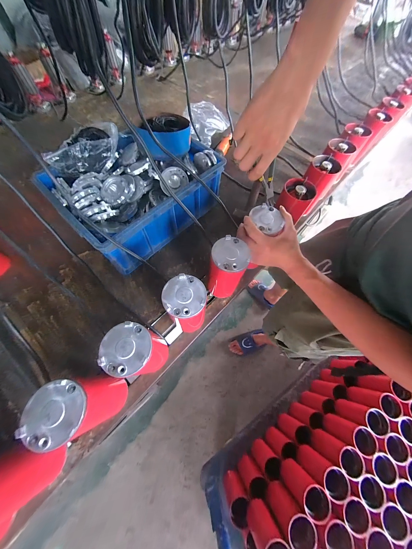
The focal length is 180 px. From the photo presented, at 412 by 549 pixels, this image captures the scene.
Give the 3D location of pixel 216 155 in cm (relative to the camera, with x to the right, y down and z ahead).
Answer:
(2.8, -32.9, 50.5)

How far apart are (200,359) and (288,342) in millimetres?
727

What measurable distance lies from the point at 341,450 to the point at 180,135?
3.414 feet

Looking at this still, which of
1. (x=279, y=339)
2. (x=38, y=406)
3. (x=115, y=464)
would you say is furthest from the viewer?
(x=115, y=464)

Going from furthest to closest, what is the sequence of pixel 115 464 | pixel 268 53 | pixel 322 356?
pixel 268 53 → pixel 115 464 → pixel 322 356

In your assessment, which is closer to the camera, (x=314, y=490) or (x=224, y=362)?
(x=314, y=490)

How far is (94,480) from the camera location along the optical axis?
1.004m

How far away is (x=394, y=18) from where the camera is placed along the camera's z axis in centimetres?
140.1

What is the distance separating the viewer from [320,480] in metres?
0.560

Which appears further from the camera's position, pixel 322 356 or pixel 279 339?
pixel 279 339

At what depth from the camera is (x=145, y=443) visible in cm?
100.2

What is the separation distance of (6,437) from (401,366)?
0.675 m

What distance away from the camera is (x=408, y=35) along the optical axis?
1.443 metres

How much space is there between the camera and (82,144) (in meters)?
0.439

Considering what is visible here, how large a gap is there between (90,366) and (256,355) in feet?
3.365

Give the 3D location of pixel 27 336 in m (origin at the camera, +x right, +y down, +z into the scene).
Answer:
(-0.420, 0.146, 0.430)

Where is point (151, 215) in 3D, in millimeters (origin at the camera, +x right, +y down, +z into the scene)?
(-123, -134, 413)

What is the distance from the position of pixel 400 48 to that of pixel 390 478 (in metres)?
2.708

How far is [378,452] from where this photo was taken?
0.584 meters

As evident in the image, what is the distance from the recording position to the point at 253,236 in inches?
14.78

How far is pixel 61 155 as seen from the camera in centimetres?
43.1

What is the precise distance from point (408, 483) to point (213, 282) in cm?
85.7

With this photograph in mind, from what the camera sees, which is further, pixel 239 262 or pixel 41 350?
pixel 41 350
